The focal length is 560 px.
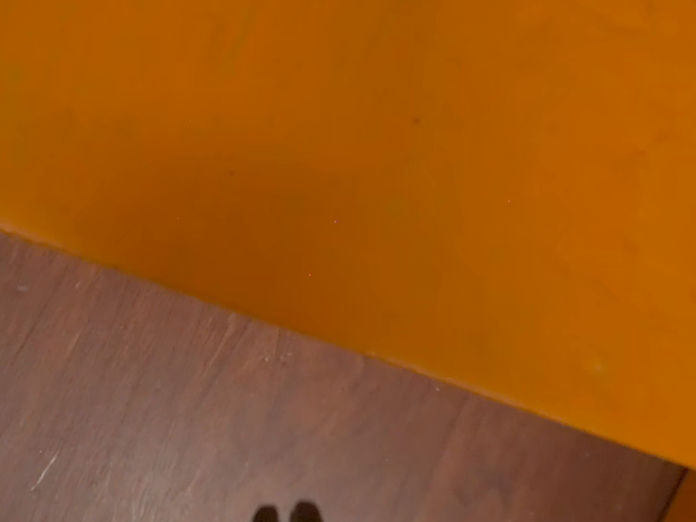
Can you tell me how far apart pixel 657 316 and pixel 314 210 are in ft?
0.22

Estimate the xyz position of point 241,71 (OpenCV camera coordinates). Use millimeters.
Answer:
(-17, -27, 83)

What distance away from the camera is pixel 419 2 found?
89 mm

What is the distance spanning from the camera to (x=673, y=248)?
0.11 metres

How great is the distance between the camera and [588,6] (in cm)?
9.6

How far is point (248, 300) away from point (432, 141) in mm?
38

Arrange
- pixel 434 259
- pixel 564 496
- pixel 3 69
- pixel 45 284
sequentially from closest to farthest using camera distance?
pixel 3 69 < pixel 434 259 < pixel 45 284 < pixel 564 496

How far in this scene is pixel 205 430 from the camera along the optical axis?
215 millimetres

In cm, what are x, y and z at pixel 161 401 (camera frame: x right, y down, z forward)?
(-7.1, 4.8, 20.9)

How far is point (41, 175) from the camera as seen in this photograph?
78mm

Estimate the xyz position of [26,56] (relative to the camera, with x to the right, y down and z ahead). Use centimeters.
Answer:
(-4.7, -2.8, 7.5)

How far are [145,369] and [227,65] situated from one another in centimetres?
15.0

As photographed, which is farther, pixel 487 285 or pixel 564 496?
pixel 564 496

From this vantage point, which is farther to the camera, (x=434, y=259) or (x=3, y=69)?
(x=434, y=259)

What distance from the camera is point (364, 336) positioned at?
9.5 centimetres

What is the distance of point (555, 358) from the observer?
106 millimetres

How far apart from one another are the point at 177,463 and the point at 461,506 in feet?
0.39

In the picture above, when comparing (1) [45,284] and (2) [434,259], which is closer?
(2) [434,259]

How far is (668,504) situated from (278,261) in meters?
0.26

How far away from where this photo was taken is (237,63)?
0.272ft

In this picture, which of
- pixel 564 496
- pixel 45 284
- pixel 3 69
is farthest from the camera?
pixel 564 496

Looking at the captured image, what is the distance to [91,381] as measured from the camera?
20.1cm

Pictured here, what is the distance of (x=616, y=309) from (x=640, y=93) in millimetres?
36
